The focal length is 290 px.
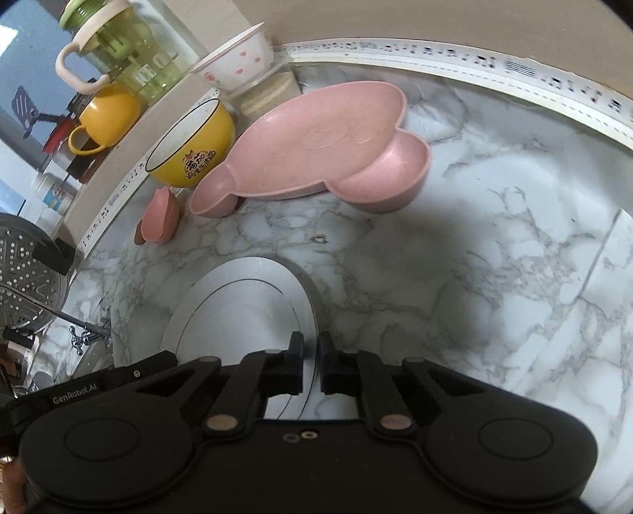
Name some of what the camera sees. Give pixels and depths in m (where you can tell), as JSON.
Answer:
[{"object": "white flowered bowl", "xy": [237, 63], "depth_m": 0.266}, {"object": "green jug", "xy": [127, 59], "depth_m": 0.285}, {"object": "yellow bowl", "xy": [190, 150], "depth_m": 0.283}, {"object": "small pink peach-shaped bowl", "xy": [160, 216], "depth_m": 0.342}, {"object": "pink mouse-shaped divided plate", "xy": [325, 154], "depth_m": 0.264}, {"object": "steamer basket", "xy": [24, 273]}]

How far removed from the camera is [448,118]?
0.202 meters

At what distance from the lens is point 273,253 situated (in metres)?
0.234

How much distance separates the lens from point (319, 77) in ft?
1.013

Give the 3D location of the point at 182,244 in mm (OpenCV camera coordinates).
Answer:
(-148, -28, 318)

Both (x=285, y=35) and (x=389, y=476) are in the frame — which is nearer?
(x=389, y=476)

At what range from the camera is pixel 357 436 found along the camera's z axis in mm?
53

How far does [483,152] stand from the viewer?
17.9 cm

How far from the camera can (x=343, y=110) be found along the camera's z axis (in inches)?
10.44

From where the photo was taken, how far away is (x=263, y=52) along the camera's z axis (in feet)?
0.895

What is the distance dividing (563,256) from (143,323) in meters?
0.376

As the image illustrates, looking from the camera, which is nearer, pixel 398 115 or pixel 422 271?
pixel 422 271

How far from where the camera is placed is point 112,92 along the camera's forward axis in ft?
0.982

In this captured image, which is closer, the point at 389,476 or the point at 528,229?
the point at 389,476

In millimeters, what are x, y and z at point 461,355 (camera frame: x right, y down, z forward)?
(78, 45, 132)

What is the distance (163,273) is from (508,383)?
1.098ft

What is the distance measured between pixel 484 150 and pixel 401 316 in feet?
0.462

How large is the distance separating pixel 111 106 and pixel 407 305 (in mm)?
452
